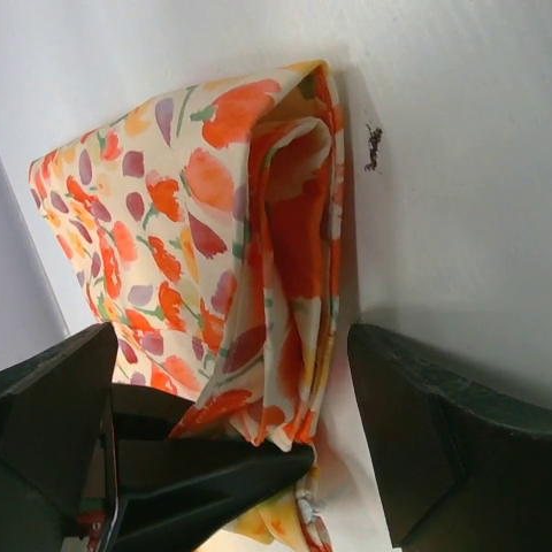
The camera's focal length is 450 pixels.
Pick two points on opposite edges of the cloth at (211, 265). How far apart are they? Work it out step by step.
True size ~ 12.4 cm
Opposite edges: (173, 92), (251, 442)
Apparent size = sqrt((251 - 173)**2 + (442 - 92)**2) = 359 px
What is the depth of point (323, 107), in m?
0.122
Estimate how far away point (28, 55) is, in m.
0.373
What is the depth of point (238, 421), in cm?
16.0
